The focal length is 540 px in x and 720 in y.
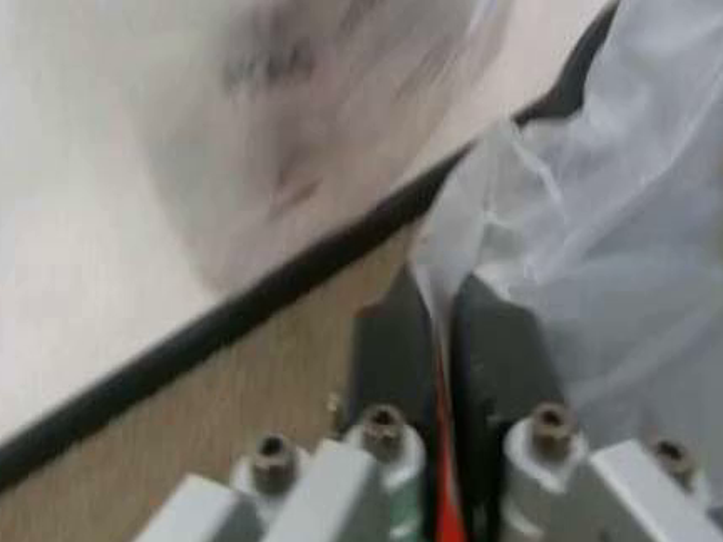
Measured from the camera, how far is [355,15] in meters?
0.337

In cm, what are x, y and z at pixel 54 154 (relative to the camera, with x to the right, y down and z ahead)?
(-20.1, -5.7, 36.7)

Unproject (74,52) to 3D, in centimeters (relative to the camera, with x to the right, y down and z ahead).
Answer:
(-17.1, -9.7, 33.5)

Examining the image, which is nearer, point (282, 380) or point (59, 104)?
point (59, 104)

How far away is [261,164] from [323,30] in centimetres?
7.2

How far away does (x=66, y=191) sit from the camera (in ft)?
1.267

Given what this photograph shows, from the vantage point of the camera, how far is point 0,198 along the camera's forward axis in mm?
365

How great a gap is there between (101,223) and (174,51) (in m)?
0.171

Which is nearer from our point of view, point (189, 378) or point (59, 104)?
point (59, 104)

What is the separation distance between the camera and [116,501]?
524 millimetres

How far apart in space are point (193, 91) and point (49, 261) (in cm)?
19.0

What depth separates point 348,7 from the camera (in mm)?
330

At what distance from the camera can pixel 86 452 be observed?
0.544 meters

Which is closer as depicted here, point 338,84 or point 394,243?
point 338,84

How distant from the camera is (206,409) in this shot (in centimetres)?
55.9

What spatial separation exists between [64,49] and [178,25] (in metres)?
0.094

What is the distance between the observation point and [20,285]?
41.2 cm
